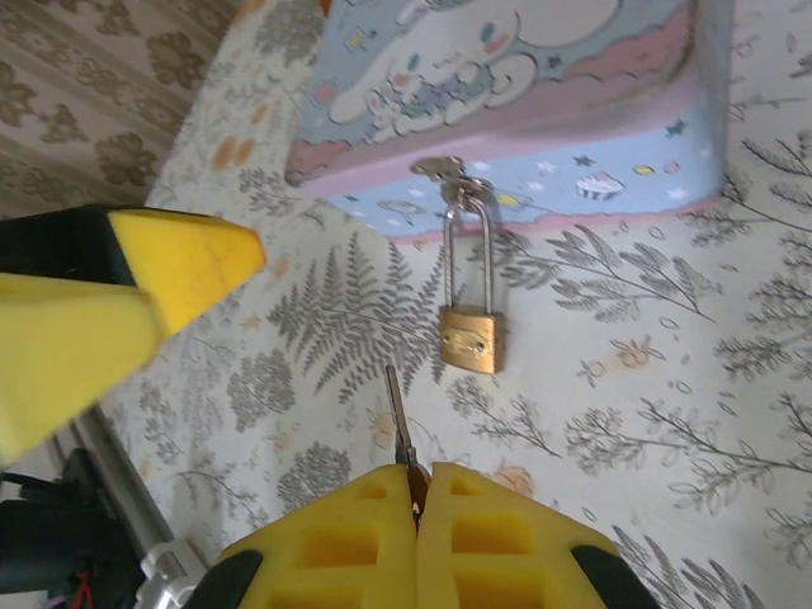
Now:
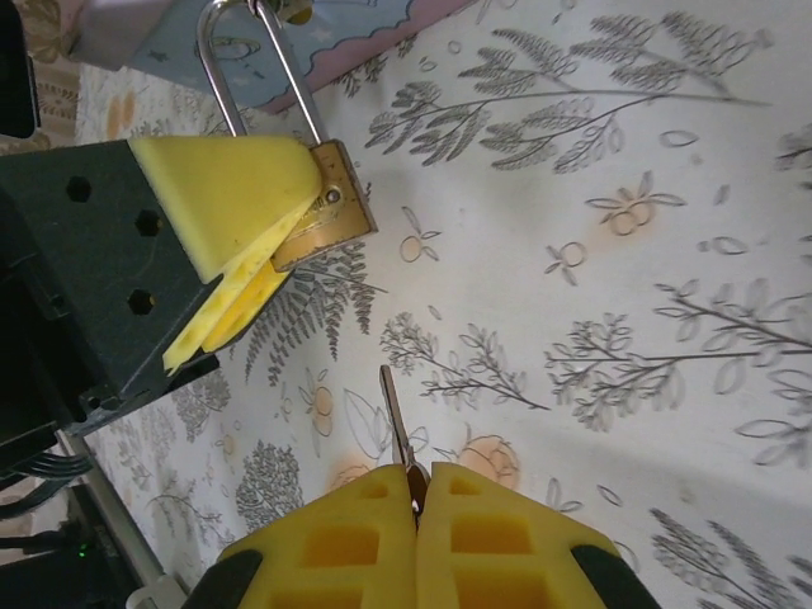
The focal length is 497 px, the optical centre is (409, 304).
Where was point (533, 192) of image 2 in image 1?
[579, 326]
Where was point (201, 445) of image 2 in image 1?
[250, 436]
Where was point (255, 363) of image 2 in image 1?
[328, 383]
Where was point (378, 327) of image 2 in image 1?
[448, 381]
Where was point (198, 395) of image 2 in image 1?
[259, 395]
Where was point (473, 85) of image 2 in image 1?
[554, 250]
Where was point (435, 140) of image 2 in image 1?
[521, 273]
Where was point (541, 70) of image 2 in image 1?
[599, 258]
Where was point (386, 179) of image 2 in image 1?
[478, 285]
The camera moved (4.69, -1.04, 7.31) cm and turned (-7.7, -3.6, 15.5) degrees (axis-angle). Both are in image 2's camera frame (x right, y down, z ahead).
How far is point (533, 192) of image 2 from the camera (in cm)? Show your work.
Match in image 1: (579, 326)
Lens distortion: small
With the camera's turn undone = (579, 326) rotated by (7.7, 3.6, -15.5) degrees = (607, 207)
Parallax in x = 607 - 533 = 74 px
Pixels from centre = 607 - 409 = 198 px
Depth = (focal length × move right - pixels from centre × move ahead) / parallax = (497 × 4.69 - 198 × 7.31) / 74 = (2330.93 - 1447.38) / 74 = 883.55 / 74 = 11.9 cm
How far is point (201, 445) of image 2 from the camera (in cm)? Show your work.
Match in image 1: (250, 436)
Lens distortion: small
With the camera's turn undone = (250, 436) rotated by (7.7, 3.6, -15.5) degrees = (318, 397)
Parallax in x = 318 - 201 = 117 px
Pixels from centre = 318 - 409 = -91 px
Depth = (focal length × move right - pixels from centre × move ahead) / parallax = (497 × 4.69 - (-91) × 7.31) / 117 = (2330.93 - (-665.21)) / 117 = 2996.14 / 117 = 25.6 cm
